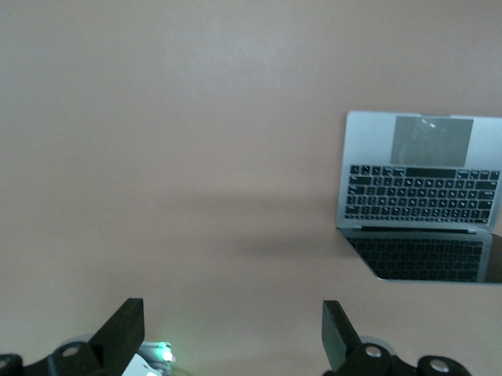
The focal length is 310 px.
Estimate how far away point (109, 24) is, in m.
0.482
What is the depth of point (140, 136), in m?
0.525
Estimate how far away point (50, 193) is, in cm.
54.7
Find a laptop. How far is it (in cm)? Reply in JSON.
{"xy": [417, 211], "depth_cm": 55.7}
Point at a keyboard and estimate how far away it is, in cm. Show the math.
Position in the image: (382, 192)
Opposite edges: (421, 221), (423, 168)
Size in the image = √((423 − 421)² + (221 − 168)²) = 53 px
Real size ≈ 9.9 cm
Depth = focal length × real size ÷ size in the image = 310 × 9.9 ÷ 53 = 57.9 cm
